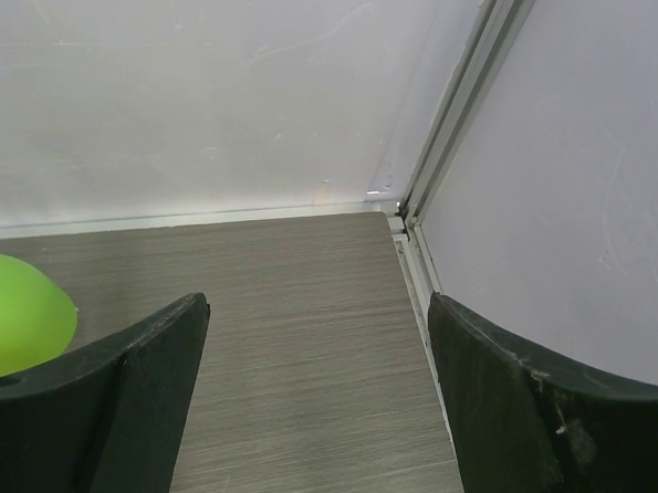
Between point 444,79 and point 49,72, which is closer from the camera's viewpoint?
point 49,72

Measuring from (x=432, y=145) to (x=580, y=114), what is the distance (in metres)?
0.208

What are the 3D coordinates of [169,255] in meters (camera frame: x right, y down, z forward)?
(-0.196, 0.012, 0.530)

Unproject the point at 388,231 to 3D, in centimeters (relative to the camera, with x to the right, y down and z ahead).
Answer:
(8.0, -2.0, 58.9)

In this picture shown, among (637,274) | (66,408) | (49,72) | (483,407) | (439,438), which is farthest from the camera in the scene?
(439,438)

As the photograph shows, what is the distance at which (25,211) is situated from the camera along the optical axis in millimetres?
524

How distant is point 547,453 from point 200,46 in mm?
415

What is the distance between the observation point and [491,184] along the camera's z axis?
0.463 meters

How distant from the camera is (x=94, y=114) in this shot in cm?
43.0

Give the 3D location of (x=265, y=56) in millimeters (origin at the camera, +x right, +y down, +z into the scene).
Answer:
(-60, -180, 411)

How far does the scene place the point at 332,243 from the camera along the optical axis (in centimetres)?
56.8

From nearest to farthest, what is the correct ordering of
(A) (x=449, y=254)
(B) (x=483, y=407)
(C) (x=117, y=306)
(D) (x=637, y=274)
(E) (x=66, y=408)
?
1. (E) (x=66, y=408)
2. (B) (x=483, y=407)
3. (D) (x=637, y=274)
4. (C) (x=117, y=306)
5. (A) (x=449, y=254)

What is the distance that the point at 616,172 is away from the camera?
1.018 feet

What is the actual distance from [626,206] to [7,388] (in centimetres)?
35.6

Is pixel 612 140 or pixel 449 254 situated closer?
pixel 612 140

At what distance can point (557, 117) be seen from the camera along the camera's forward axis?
0.361 metres

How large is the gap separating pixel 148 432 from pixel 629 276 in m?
0.327

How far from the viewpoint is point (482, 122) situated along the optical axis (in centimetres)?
46.8

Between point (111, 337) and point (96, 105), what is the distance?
40.0cm

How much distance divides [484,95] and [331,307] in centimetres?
28.8

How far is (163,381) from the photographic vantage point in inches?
4.27

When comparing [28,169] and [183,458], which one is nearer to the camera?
[183,458]

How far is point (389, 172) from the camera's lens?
1.927 ft
